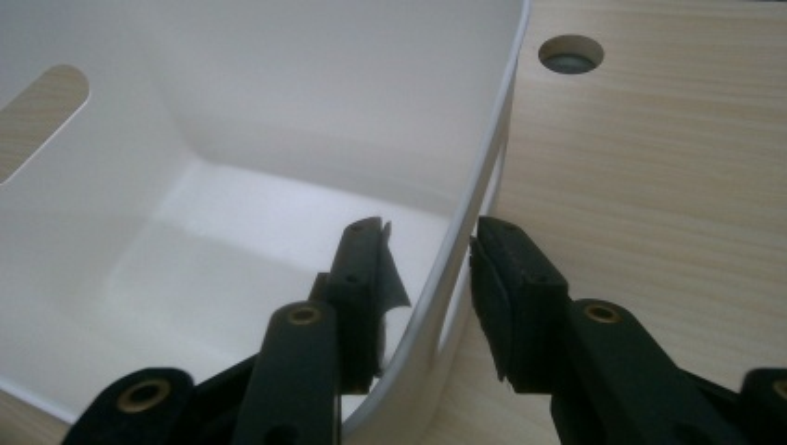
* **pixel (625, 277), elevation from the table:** 0 mm
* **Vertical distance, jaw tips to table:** 127 mm
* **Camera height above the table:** 229 mm
